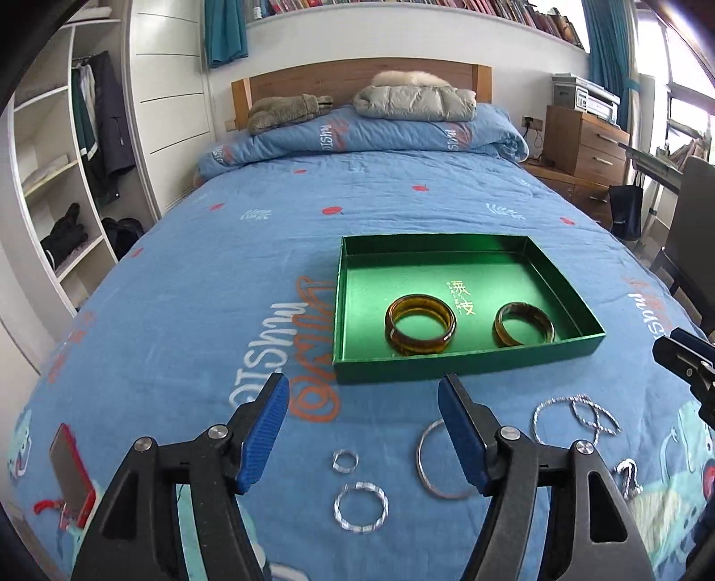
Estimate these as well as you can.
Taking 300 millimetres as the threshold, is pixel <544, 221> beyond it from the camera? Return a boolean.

true

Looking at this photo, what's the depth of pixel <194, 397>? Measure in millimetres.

about 237 millimetres

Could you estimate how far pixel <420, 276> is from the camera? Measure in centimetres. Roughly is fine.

about 36 centimetres

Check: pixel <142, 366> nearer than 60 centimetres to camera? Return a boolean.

true

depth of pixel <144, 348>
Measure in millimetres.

about 290 millimetres

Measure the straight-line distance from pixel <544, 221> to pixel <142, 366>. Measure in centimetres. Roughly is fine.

about 80 centimetres

